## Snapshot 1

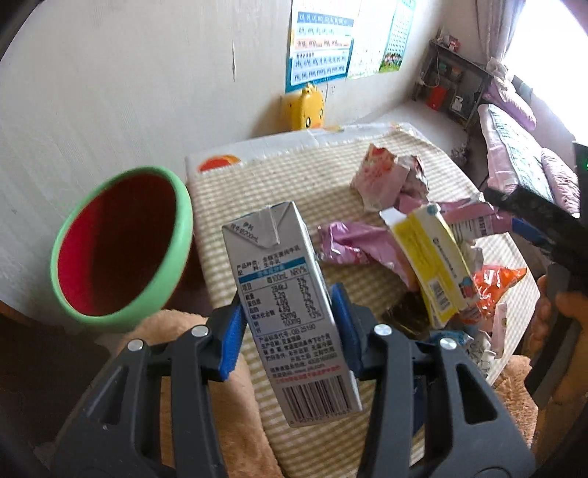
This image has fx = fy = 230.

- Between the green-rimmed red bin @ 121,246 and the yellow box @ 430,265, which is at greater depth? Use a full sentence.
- Between the green-rimmed red bin @ 121,246 and the yellow box @ 430,265, the one lying at greater depth is the green-rimmed red bin.
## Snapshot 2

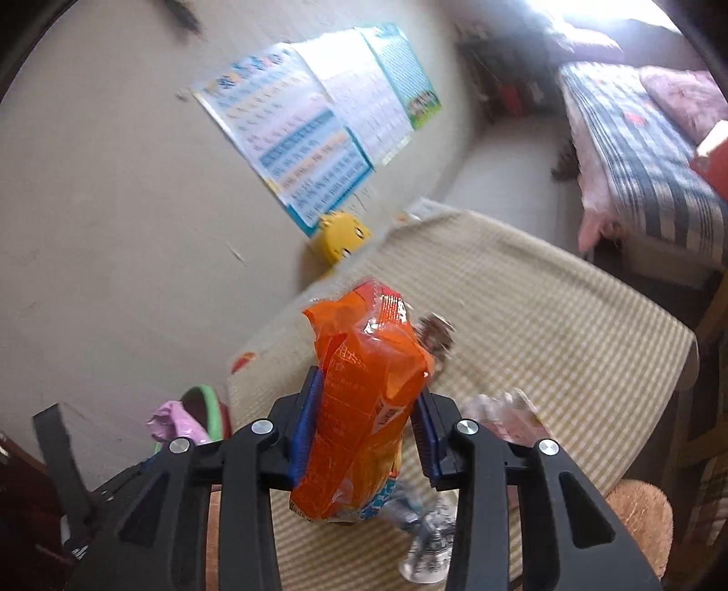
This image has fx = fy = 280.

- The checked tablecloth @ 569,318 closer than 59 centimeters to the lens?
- Yep
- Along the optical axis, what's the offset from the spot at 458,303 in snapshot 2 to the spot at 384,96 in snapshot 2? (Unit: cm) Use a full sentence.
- The depth of the spot at 384,96 in snapshot 2 exceeds that of the spot at 458,303 in snapshot 2 by 58.2 centimeters.
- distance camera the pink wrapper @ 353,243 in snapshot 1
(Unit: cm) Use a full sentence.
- Judging by eye, the pink wrapper @ 353,243 in snapshot 1 is 25.6 centimeters from the camera.
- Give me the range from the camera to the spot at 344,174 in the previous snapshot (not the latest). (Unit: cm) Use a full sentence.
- The camera sees the spot at 344,174 in the previous snapshot (not the latest) at a depth of 34.7 centimeters.
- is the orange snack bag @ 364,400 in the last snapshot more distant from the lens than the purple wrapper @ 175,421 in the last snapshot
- Nope
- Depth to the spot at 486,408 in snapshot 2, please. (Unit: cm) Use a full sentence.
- Seen from the camera, the spot at 486,408 in snapshot 2 lies at a depth of 24.7 centimeters.
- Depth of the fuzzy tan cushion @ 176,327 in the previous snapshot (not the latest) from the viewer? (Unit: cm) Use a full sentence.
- Measured from the camera, the fuzzy tan cushion @ 176,327 in the previous snapshot (not the latest) is 14.7 centimeters away.
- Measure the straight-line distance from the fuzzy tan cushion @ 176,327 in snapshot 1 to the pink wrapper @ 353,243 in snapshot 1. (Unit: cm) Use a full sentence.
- A straight line from the fuzzy tan cushion @ 176,327 in snapshot 1 to the pink wrapper @ 353,243 in snapshot 1 would be 20.2 centimeters long.
